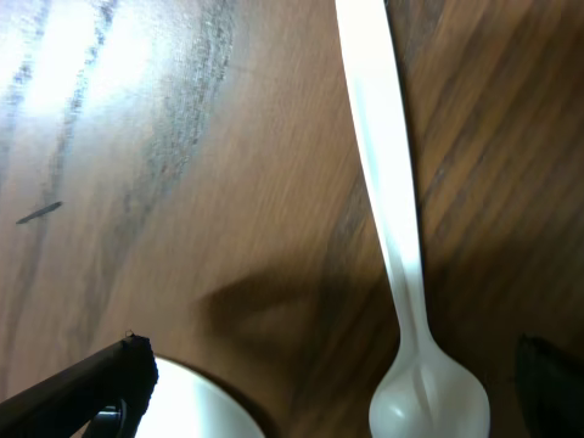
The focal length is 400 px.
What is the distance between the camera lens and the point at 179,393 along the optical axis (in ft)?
0.40

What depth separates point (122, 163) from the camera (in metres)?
0.10

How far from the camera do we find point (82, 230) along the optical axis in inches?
4.31

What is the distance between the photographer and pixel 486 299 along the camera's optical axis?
109 mm

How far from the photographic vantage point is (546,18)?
0.273 ft

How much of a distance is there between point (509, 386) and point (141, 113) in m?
0.13

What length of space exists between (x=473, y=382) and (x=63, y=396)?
0.11 m

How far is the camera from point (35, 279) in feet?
0.38

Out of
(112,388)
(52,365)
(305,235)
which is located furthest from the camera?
(52,365)

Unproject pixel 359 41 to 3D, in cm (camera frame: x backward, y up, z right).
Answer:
(-8.7, 4.0, 1.5)

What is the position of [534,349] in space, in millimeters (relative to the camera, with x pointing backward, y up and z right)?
(-82, -29, 54)

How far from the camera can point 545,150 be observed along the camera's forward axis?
9.3cm

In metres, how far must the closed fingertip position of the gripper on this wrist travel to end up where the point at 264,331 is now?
0.03

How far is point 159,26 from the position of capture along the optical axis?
3.56 inches

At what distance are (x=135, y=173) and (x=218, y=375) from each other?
0.07 m

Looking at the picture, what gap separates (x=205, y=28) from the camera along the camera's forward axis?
9.0 cm

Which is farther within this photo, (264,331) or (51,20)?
(264,331)

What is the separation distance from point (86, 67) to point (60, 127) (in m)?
0.02

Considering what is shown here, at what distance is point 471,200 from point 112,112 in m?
0.09

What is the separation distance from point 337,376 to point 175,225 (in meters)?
0.07

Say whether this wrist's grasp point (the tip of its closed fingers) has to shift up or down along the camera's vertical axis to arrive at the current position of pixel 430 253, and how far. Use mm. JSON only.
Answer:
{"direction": "up", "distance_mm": 24}

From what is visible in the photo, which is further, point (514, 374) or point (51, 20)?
point (514, 374)

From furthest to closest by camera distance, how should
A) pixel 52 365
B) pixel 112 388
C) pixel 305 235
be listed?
pixel 52 365
pixel 305 235
pixel 112 388

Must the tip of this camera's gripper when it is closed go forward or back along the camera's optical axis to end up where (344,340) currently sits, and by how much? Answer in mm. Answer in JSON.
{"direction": "forward", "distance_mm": 22}

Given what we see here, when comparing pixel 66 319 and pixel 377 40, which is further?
pixel 66 319

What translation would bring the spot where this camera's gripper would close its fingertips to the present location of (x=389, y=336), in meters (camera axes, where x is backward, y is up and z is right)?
(-0.020, -0.001, 0.021)

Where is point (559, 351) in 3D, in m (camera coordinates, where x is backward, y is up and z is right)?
(-0.077, -0.028, 0.056)
